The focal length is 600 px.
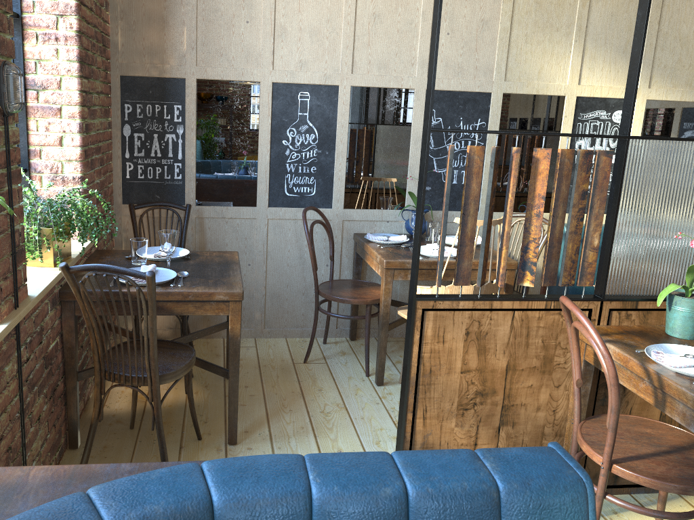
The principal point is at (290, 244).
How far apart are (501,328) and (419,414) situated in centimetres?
44

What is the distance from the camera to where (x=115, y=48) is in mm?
3476

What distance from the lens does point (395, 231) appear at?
392 centimetres

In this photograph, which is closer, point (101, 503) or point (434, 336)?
point (101, 503)

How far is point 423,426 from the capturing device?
88.7 inches

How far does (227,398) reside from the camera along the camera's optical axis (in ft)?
10.2

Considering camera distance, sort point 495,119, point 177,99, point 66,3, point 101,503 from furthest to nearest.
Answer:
point 495,119
point 177,99
point 66,3
point 101,503

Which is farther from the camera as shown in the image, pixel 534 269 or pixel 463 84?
pixel 463 84

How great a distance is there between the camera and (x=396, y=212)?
389cm

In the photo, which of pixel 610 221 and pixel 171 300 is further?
pixel 171 300

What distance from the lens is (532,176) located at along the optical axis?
211cm

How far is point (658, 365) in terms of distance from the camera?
1.88 meters

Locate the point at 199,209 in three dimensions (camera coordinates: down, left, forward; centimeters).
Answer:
(-22, 57, 373)

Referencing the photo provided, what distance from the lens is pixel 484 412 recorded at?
2.27 m

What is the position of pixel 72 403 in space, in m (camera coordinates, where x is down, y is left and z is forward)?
(0.68, 0.92, 2.53)

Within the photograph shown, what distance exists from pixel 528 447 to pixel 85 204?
1936 mm

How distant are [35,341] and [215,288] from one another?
73cm

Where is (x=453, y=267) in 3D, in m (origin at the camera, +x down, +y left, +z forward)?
(0.12, -0.87, 3.20)

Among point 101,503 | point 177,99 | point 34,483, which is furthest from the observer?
point 177,99

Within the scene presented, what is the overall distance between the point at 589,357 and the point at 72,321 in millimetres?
2006

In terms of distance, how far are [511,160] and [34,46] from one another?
2112mm

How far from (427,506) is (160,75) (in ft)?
10.0

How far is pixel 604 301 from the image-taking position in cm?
222
